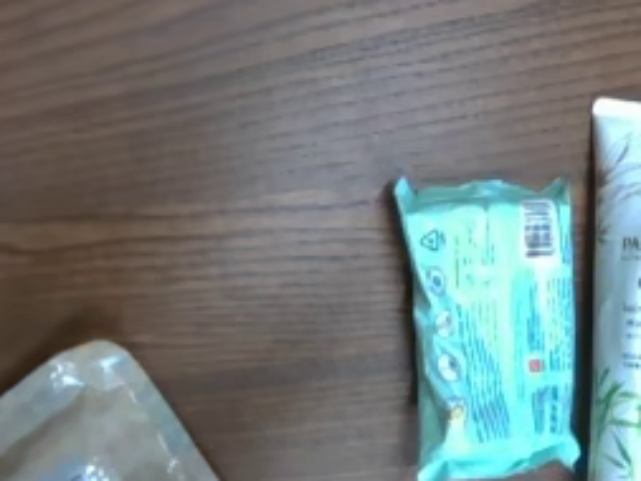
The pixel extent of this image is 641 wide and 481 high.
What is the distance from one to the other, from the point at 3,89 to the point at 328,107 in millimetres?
131

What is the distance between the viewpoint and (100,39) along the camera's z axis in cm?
34.9

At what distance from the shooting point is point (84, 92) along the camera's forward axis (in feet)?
1.15

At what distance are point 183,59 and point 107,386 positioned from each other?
13.8cm

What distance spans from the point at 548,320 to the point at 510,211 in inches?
1.95

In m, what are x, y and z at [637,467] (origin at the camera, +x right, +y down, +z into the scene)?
(0.132, 0.095, 0.330)

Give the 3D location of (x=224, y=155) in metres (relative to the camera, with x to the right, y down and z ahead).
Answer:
(-0.040, -0.036, 0.355)

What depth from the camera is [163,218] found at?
353 mm

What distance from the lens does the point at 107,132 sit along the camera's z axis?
350mm

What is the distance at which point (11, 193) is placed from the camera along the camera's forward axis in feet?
1.14

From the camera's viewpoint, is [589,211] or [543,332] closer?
[543,332]

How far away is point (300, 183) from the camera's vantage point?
358 mm

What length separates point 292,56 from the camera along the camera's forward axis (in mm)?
358

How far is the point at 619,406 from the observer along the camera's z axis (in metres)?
0.33

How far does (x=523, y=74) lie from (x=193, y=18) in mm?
147

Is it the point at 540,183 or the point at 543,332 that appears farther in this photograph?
the point at 540,183

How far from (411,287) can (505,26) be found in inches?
4.93

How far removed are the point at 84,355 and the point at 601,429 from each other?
215 mm

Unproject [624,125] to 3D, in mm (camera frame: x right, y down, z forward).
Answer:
(138, -52, 361)

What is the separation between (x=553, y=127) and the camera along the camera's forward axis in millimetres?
370
